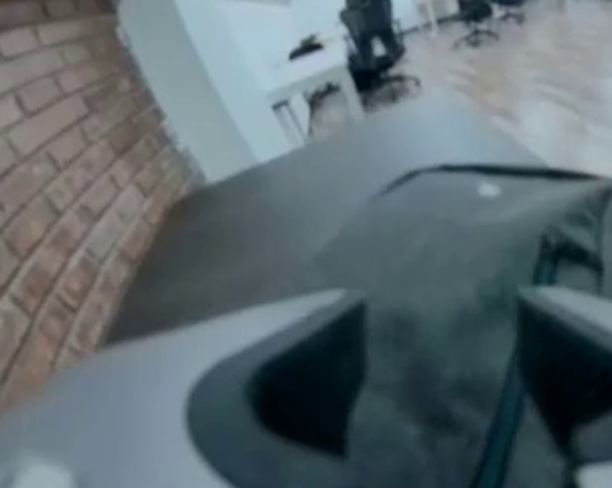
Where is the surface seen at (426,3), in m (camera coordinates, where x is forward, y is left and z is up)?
(3.855, -1.752, 4.078)

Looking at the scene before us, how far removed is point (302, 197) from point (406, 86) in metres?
2.839

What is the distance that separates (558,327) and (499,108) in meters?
2.354

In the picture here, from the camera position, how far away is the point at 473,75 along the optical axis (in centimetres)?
229.4

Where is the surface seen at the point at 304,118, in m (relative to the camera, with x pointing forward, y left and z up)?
(2.694, 0.060, 1.104)

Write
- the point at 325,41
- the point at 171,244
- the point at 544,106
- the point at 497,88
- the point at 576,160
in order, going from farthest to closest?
the point at 325,41 > the point at 497,88 > the point at 544,106 > the point at 576,160 > the point at 171,244

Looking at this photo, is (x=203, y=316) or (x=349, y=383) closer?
(x=349, y=383)

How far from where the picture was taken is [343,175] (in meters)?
0.587

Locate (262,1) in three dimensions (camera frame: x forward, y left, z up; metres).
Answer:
(2.575, 0.642, 2.299)

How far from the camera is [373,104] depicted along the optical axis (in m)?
2.809

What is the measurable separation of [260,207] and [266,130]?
2.240 feet

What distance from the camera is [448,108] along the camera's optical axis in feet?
1.885

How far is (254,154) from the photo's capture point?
1054 millimetres

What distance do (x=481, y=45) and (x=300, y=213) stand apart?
149.39 inches

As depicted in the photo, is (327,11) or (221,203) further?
(327,11)

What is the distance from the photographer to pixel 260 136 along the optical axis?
3.742 feet

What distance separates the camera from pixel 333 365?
0.300 ft

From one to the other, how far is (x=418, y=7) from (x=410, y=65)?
2240mm

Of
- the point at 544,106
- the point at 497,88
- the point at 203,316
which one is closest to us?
the point at 203,316

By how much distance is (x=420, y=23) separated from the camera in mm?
4268

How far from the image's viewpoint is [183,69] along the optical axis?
2.869 ft

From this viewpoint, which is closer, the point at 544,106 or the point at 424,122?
the point at 424,122

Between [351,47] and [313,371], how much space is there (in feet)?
10.625
